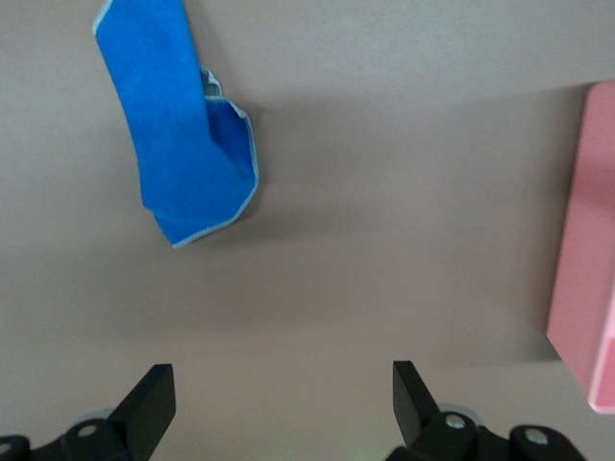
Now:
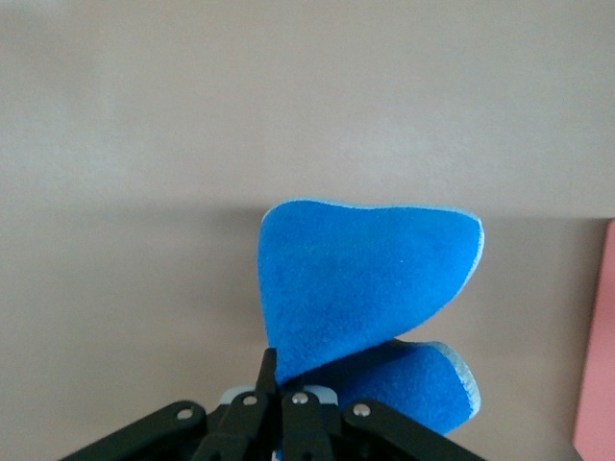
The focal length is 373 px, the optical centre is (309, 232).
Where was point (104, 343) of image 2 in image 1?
[48, 311]
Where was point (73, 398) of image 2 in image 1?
[38, 366]
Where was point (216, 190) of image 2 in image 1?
[111, 125]
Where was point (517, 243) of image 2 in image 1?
[478, 133]
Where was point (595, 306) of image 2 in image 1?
[570, 194]
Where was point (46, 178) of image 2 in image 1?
out of view
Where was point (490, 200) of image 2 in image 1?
[442, 84]
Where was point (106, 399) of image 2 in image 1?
[70, 362]
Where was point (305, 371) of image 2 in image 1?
on the gripper
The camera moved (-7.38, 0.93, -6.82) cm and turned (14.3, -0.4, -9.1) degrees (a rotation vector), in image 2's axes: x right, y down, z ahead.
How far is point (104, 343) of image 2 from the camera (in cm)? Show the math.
In image 1: (48, 311)
Lens distortion: small
With the camera's turn undone = (48, 311) rotated by (-14.3, 0.4, 9.1) degrees = (15, 368)
Disparity in x = 15 - 104 = -89 px
Pixels from centre = 15 - 309 = -294 px
Depth = (focal length * move right - pixels from centre * move ahead) / disparity = (373 * (-7.38) - (-294) * (-6.82)) / (-89) = (-2752.74 - 2005.08) / (-89) = -4757.82 / (-89) = 53.5 cm
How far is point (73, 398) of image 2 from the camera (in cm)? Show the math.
In image 1: (38, 366)
Lens distortion: small
With the camera's turn undone = (38, 366) rotated by (-14.3, 0.4, 9.1) degrees = (-17, 430)
Disparity in x = -17 - 73 = -90 px
Pixels from centre = -17 - 309 = -326 px
Depth = (focal length * move right - pixels from centre * move ahead) / disparity = (373 * (-7.38) - (-326) * (-6.82)) / (-90) = (-2752.74 - 2223.32) / (-90) = -4976.06 / (-90) = 55.3 cm
